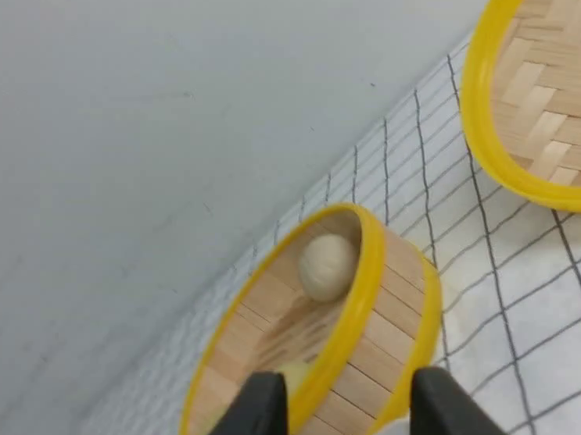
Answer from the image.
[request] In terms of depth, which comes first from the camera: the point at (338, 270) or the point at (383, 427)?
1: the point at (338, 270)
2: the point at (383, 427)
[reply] 2
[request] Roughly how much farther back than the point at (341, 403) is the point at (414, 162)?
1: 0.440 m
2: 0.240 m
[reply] 2
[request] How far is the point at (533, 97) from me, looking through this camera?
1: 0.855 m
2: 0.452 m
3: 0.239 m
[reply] 2
